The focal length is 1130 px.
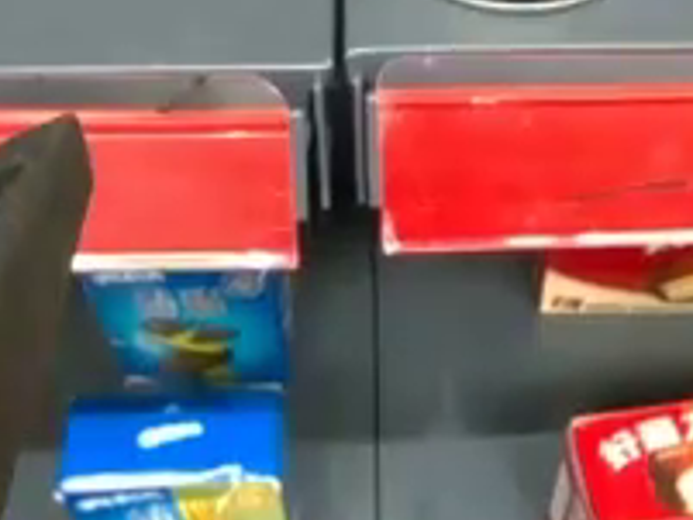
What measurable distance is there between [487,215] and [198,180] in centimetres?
6.6

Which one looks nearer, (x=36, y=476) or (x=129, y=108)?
(x=129, y=108)

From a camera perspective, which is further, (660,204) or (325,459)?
(325,459)

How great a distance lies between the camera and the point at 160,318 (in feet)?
1.84

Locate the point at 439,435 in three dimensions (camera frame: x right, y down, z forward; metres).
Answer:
(0.051, 0.092, 0.602)

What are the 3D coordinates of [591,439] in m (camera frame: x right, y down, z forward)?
(0.110, 0.080, 0.501)

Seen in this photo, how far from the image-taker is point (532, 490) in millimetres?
583

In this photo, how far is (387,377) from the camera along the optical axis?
24.49 inches

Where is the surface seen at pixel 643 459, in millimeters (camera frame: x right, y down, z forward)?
(131, 88, 493)

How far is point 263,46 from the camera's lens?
0.26 meters

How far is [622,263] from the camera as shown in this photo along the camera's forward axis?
59.9cm

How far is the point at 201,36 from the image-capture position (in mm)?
258

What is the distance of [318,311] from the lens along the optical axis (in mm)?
647

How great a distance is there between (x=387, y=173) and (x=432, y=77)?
0.02 m

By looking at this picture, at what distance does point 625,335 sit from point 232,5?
16.51 inches

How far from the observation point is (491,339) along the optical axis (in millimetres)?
631

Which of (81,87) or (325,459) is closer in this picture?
(81,87)

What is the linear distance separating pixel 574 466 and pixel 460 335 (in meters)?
0.14

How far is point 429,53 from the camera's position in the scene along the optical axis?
247mm

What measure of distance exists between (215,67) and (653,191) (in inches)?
4.04

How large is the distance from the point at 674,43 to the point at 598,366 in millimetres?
393
